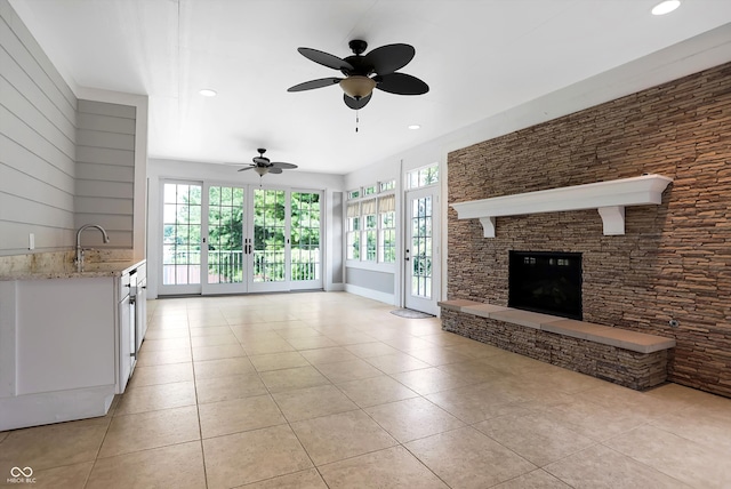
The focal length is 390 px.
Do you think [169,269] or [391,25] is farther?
[169,269]

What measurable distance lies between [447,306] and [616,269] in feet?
6.68

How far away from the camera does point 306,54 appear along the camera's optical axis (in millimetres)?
2682

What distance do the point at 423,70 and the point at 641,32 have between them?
176cm

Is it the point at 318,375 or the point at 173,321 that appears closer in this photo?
the point at 318,375

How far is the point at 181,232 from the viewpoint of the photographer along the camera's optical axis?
8125 millimetres

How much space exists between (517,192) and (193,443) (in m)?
4.21

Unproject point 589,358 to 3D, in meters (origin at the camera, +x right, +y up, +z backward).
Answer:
(2.01, -1.02, -3.50)

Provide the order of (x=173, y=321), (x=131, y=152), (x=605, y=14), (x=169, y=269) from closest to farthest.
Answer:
1. (x=605, y=14)
2. (x=131, y=152)
3. (x=173, y=321)
4. (x=169, y=269)

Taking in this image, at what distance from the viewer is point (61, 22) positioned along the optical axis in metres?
3.02

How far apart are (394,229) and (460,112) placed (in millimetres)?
2881

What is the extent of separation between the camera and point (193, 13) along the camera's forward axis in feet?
9.42

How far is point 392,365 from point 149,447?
215 centimetres

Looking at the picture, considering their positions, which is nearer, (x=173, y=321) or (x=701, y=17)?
(x=701, y=17)

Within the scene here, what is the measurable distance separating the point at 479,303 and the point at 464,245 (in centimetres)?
86

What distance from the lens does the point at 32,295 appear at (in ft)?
8.14

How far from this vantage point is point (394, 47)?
8.71ft

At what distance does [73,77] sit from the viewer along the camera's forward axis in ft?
13.1

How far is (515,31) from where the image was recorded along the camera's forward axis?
3.09 meters

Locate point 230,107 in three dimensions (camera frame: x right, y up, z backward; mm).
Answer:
(-1682, 1696, -4852)

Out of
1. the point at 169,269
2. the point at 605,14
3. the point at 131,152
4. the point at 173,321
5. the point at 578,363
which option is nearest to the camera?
the point at 605,14

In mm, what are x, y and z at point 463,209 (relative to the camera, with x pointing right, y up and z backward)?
(1297, 463, -5188)

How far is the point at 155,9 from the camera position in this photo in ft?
9.32
